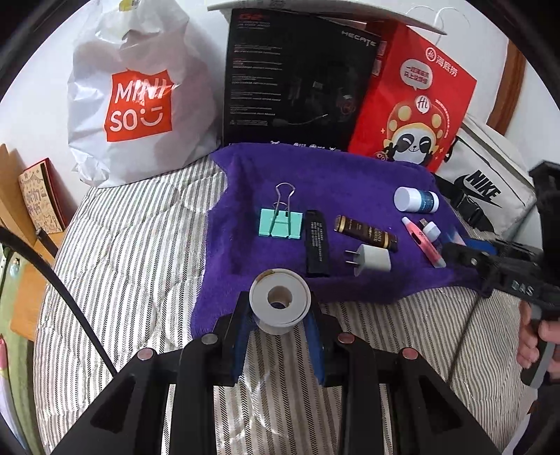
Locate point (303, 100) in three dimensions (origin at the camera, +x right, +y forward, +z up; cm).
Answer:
(3.9, 25.6, 20.2)

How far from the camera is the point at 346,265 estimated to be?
20.2 cm

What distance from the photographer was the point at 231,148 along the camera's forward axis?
0.25 metres

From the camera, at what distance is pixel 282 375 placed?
14.1cm

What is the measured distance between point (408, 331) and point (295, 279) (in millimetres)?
154

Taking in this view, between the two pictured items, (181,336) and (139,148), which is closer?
(181,336)

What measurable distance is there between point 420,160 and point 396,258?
256mm

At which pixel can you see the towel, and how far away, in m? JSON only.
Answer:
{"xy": [333, 175], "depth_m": 0.291}

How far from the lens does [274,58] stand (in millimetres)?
201

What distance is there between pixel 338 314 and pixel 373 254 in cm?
6.4

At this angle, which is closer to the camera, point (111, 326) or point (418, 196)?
point (111, 326)

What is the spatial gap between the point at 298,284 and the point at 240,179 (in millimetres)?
159

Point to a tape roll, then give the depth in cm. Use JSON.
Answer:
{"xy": [280, 301], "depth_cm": 10.9}

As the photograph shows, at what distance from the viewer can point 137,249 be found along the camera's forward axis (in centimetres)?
19.0

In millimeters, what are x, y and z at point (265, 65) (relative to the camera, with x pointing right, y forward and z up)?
(-14, 208, 230)

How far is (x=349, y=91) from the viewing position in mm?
245

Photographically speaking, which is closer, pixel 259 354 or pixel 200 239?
pixel 259 354

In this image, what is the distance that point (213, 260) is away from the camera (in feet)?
0.53

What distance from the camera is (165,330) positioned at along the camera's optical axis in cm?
14.9
